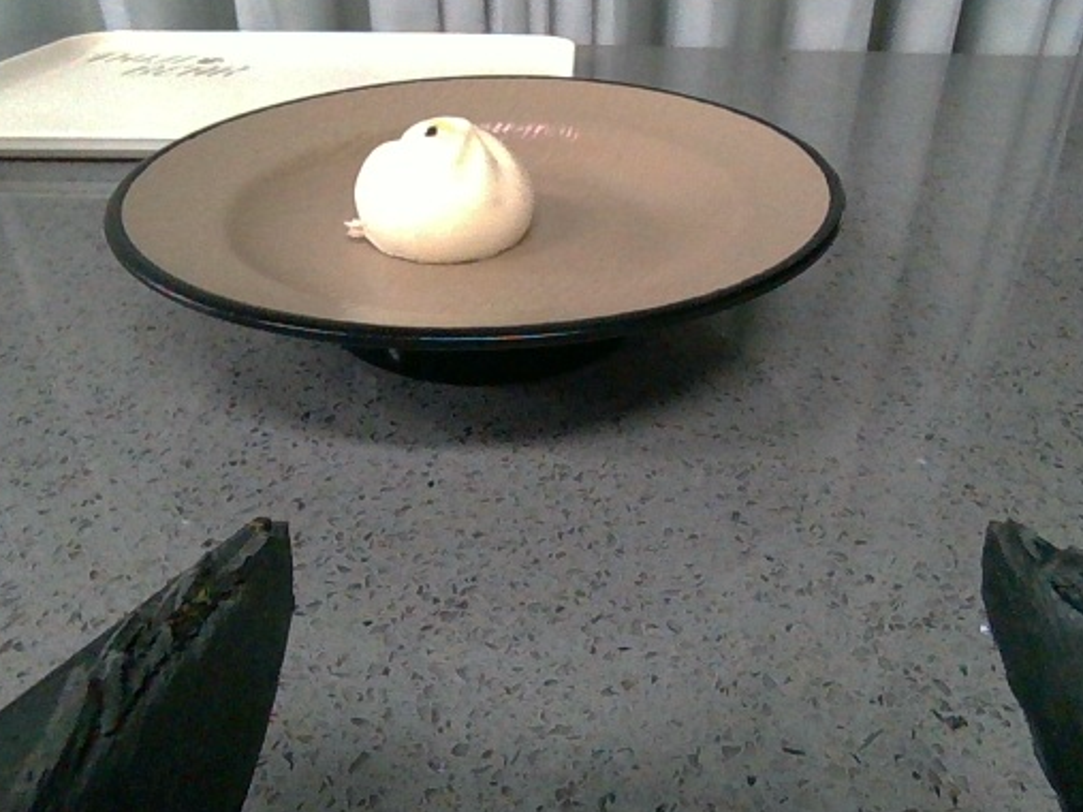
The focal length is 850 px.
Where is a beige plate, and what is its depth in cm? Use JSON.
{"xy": [680, 206], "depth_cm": 30.9}
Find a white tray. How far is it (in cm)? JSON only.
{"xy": [114, 92], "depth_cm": 54.3}
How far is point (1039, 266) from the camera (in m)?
0.33
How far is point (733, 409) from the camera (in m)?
0.24
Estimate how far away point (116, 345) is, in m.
0.27
